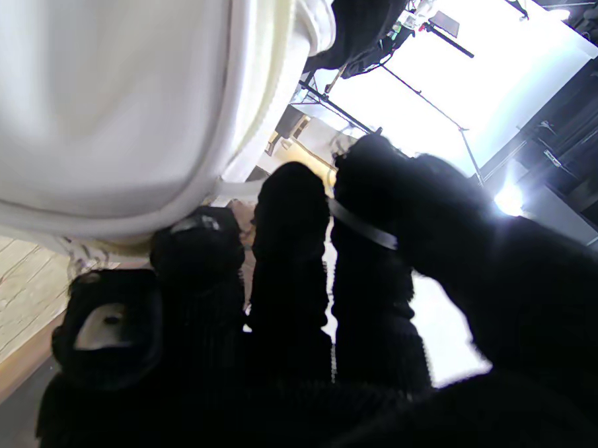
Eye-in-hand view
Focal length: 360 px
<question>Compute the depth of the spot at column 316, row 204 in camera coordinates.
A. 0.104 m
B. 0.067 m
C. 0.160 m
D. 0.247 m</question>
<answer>A. 0.104 m</answer>
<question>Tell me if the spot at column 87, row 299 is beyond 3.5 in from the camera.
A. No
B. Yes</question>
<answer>A. No</answer>
